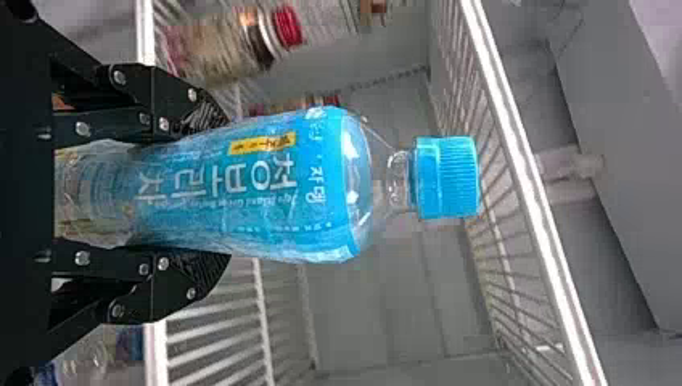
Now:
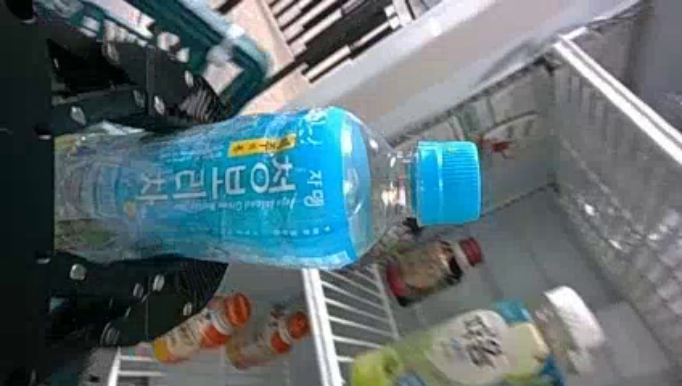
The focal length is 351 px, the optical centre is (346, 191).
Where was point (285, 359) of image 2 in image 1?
hidden
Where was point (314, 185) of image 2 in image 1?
moved
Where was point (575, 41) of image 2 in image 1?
out of view
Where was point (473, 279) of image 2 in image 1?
hidden
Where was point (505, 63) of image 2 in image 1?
out of view
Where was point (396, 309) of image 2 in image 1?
hidden
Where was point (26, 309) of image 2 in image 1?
on the gripper
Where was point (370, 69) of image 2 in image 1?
out of view
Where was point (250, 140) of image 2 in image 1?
moved
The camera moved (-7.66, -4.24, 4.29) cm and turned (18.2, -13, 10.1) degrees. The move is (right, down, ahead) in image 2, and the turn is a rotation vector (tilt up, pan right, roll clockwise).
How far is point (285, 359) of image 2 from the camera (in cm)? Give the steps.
In image 1: hidden, so can't triangulate
Depth ~ 63.1 cm
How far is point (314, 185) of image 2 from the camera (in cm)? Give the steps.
In image 1: it moved, so can't triangulate
Depth ~ 11.9 cm
